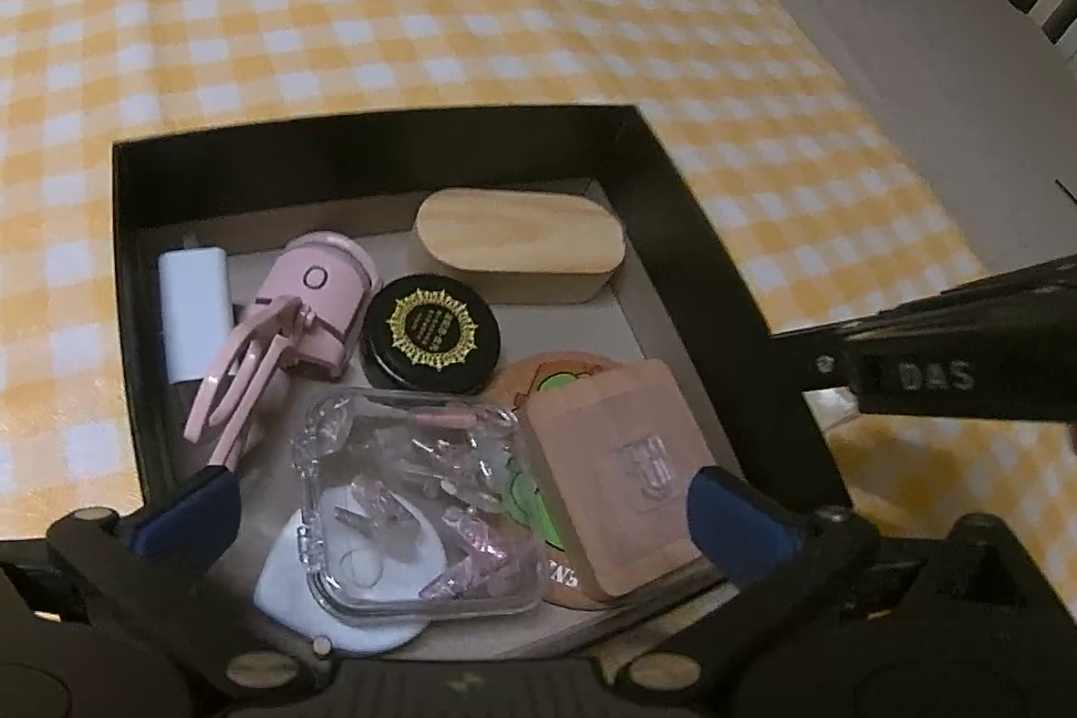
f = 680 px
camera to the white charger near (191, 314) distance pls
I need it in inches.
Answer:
7.8in
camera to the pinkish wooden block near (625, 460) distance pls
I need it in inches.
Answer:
8.7in
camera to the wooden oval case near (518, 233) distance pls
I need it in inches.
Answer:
10.3in
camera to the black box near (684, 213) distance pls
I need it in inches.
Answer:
9.6in
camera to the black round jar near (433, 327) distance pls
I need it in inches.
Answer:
9.3in
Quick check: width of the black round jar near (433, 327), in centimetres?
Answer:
4.9cm
